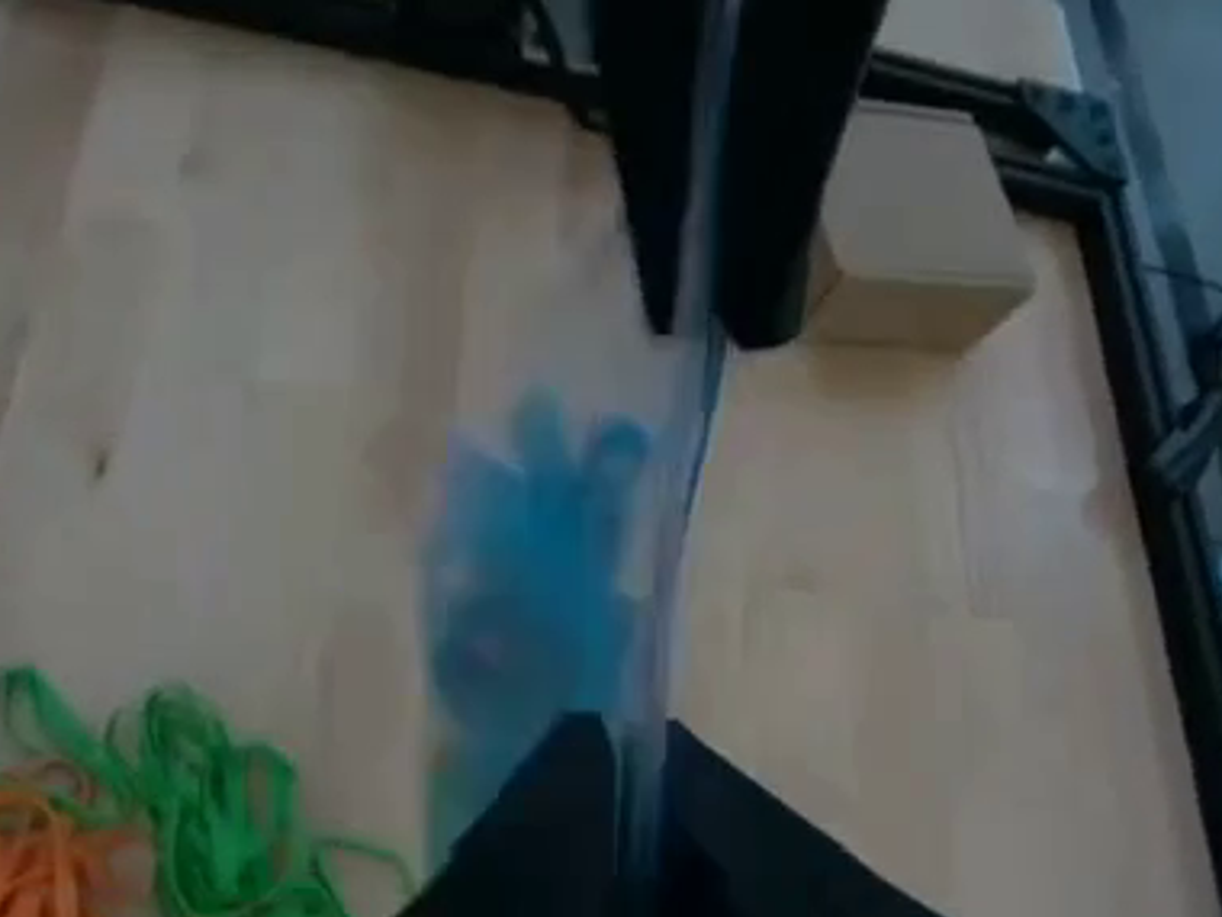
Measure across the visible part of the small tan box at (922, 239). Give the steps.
Real span ≈ 12.0 cm
Opposite edges: (915, 345), (932, 111)
Apparent span = √((932 - 915)² + (345 - 111)²) = 235 px
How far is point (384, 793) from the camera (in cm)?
37.6
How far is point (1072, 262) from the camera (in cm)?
58.3
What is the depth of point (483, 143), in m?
0.51
